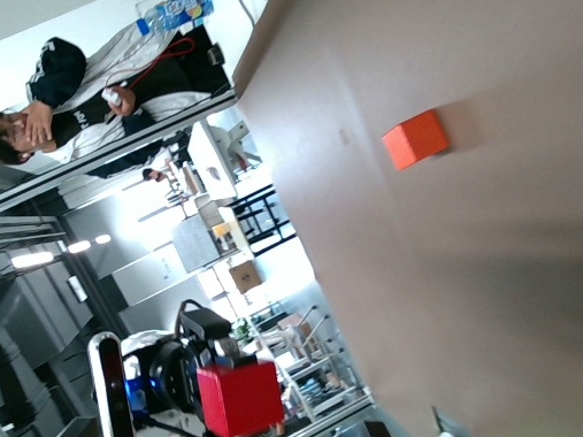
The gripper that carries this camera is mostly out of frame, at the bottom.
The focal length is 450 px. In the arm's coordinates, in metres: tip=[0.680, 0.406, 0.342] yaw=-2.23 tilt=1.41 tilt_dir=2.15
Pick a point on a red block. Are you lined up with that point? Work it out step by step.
Red block: at (242, 399)
Where the gripper would land, going straight down: right of the image
Offset right in the image ≈ -0.006 m
Offset up in the image ≈ -0.144 m
Image right, in the arm's axes = (cos(yaw), sin(yaw)) = (cos(-2.23), sin(-2.23)) = (-0.612, -0.790)
Image up, in the arm's axes = (-sin(yaw), cos(yaw)) = (0.790, -0.612)
Move = offset right × image right + offset up × image up = -0.006 × (-0.612, -0.790) + (-0.144) × (0.790, -0.612) = (-0.110, 0.093) m
Target = tip + move = (0.680, 0.406) + (-0.110, 0.093) = (0.570, 0.499) m
Length of the move = √((-0.110)² + 0.093²) = 0.144 m
Lined up (within 0.02 m)? 0.144 ≥ 0.02, so no
